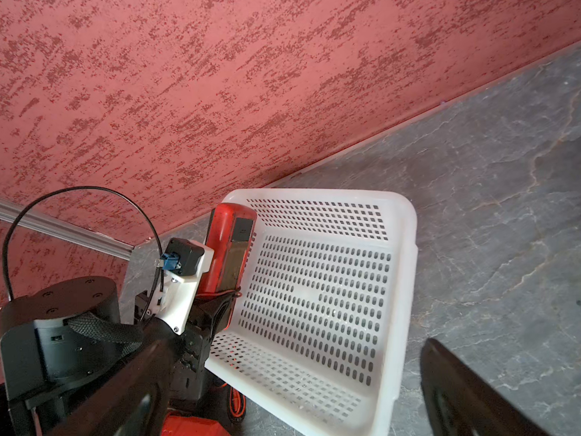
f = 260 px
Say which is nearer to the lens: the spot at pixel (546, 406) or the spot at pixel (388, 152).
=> the spot at pixel (546, 406)
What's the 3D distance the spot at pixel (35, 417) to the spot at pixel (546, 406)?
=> 45.7cm
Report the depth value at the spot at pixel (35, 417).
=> 20.3cm
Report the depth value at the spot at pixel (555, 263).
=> 29.5cm
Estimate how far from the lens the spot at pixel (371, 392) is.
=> 33.6cm
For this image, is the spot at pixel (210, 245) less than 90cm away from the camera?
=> yep
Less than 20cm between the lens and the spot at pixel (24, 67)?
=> nope
